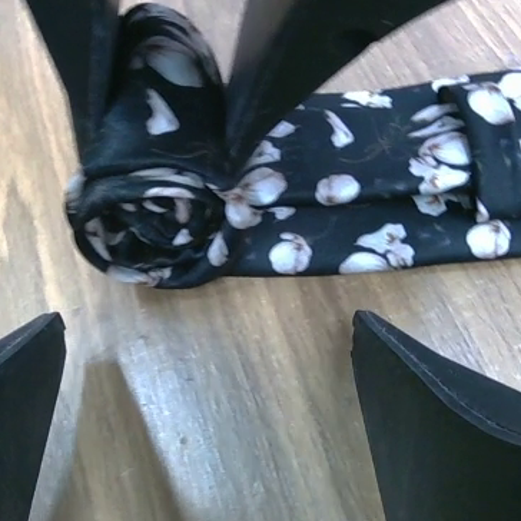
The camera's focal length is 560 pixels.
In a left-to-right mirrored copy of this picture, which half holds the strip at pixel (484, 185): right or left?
left

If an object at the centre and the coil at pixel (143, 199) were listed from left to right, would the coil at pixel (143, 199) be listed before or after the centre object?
before

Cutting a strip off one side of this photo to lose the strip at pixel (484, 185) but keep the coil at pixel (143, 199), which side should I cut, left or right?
right

